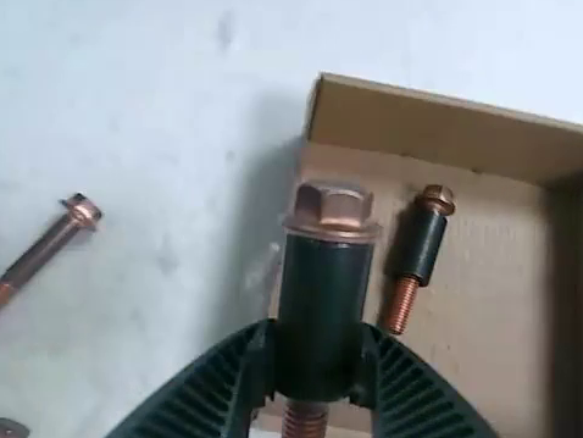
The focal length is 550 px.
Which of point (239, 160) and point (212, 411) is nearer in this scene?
point (212, 411)

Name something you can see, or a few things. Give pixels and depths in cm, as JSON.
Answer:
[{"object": "box", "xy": [486, 319], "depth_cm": 25.7}]

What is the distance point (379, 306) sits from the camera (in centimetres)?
25.6

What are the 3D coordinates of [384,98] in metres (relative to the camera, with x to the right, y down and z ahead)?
(0.042, -0.054, 0.247)

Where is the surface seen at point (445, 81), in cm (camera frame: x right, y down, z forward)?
(8.9, -7.9, 31.5)

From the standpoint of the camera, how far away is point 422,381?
10.2 centimetres

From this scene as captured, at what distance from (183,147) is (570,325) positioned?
0.692 feet

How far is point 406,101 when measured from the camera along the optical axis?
24.7 centimetres

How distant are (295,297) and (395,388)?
2.7 centimetres

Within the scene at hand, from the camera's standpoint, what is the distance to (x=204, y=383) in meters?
0.10

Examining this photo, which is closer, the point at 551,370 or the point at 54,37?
the point at 551,370

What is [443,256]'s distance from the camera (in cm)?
26.9

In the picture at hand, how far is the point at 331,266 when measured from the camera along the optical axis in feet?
0.35

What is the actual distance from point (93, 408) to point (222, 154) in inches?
5.17

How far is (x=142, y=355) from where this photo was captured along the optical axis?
0.791 ft

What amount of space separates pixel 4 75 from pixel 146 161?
86 mm

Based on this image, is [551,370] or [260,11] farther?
[260,11]

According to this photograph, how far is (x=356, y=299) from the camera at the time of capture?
0.369ft
